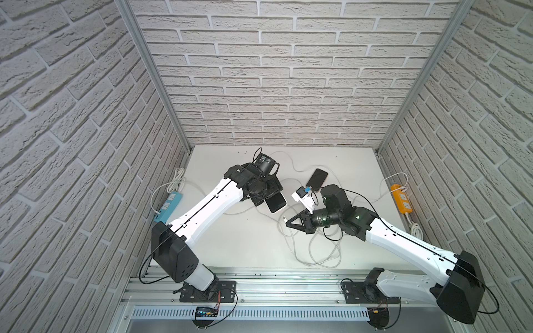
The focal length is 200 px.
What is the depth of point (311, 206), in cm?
66.7
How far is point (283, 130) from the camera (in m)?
1.16
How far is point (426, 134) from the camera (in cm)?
89.2
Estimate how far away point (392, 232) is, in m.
0.50
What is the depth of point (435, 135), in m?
0.84
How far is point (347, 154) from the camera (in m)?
1.22
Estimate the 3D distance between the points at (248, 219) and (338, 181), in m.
0.52
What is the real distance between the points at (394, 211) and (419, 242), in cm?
57.0
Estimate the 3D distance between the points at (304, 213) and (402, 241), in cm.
27.4
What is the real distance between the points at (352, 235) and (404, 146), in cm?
73.5
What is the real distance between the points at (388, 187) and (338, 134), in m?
0.40
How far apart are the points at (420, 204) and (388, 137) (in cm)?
42.6
